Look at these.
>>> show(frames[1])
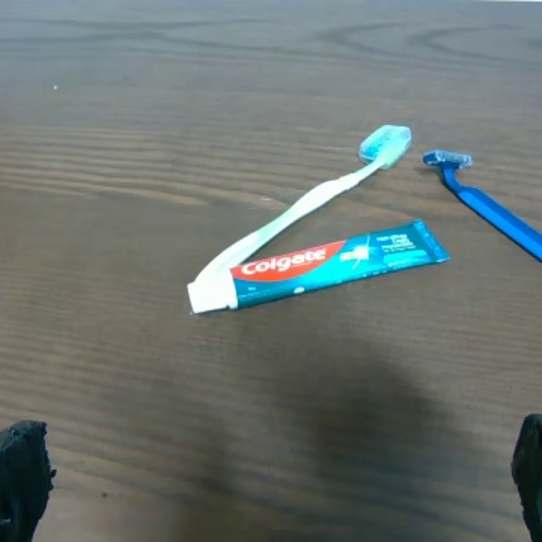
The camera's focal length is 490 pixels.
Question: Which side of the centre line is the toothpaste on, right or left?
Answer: right

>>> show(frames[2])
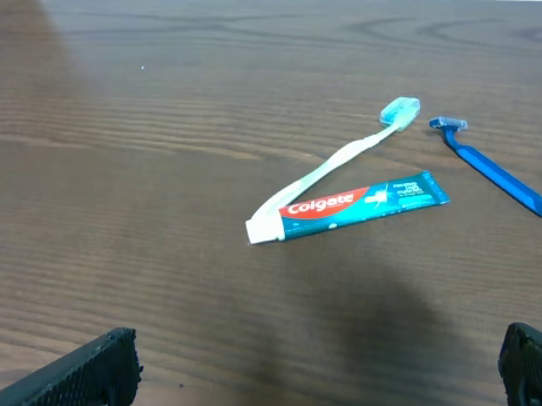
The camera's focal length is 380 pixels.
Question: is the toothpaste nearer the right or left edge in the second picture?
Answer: right

